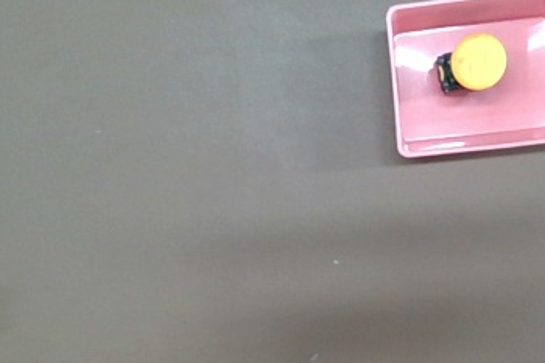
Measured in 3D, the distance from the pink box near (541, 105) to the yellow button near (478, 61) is 11 cm.
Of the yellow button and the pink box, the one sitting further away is the pink box.
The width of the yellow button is 4 cm.
